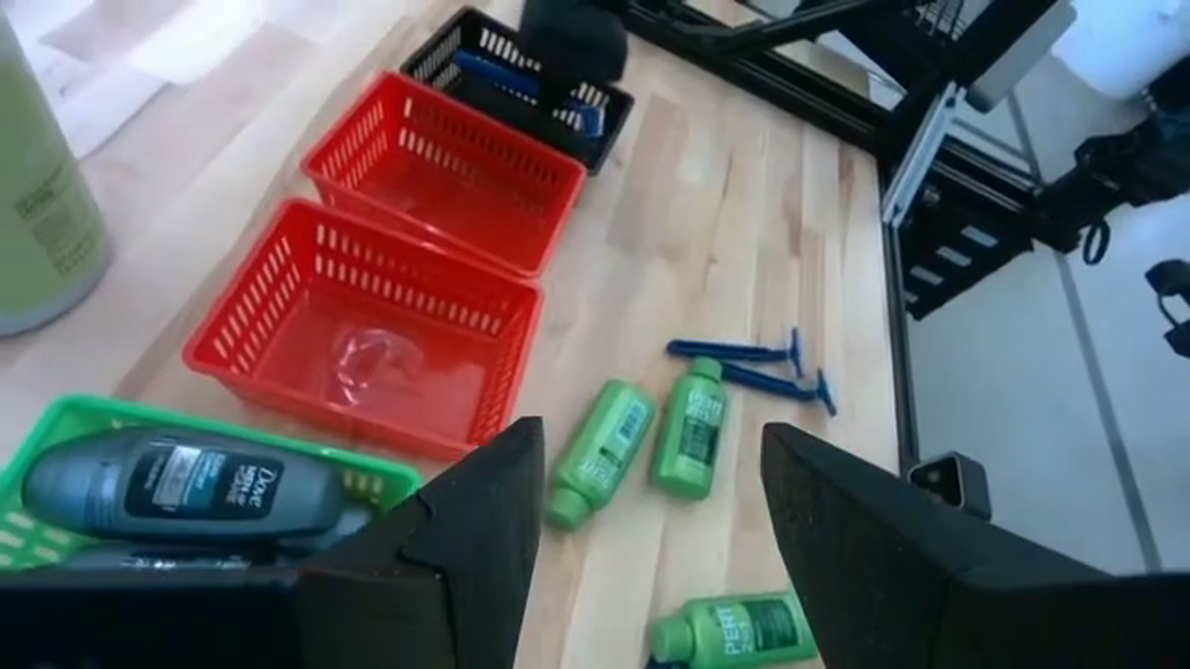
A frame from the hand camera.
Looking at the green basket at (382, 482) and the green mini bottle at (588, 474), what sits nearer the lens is the green basket.
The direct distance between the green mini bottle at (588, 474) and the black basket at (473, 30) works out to 14in.
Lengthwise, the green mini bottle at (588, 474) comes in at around 4in.
